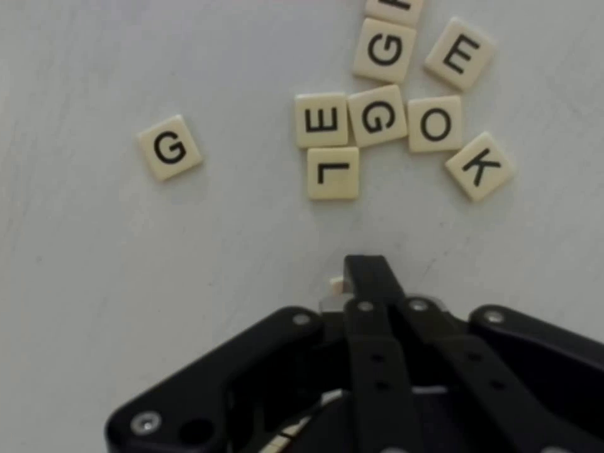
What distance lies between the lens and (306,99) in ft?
0.536

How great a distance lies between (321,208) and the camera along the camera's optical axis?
0.172 metres

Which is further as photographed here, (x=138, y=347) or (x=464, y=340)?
(x=138, y=347)

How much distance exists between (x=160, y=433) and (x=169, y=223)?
0.334 feet

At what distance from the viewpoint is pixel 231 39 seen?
0.162 m

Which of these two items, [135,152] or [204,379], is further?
[135,152]

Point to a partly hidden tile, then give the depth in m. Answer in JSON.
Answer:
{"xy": [336, 284], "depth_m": 0.177}

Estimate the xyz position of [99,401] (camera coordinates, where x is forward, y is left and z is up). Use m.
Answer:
(0.186, 0.083, -0.072)

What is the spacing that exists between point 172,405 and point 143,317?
98mm

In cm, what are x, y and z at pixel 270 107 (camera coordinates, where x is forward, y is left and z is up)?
(16.6, 1.1, 4.3)

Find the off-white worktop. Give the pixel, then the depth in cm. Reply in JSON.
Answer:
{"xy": [69, 284], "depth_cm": 17.7}

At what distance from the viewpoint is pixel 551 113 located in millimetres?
167

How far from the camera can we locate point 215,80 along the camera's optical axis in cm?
16.4

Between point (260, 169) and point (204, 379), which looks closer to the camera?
point (204, 379)

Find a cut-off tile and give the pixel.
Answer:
(395,9)

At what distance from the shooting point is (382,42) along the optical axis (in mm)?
159

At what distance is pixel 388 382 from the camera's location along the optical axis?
0.297ft

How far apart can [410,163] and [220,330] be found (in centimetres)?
9.6

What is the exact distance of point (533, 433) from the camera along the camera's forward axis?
0.075 meters

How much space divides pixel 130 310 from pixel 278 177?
0.079 metres
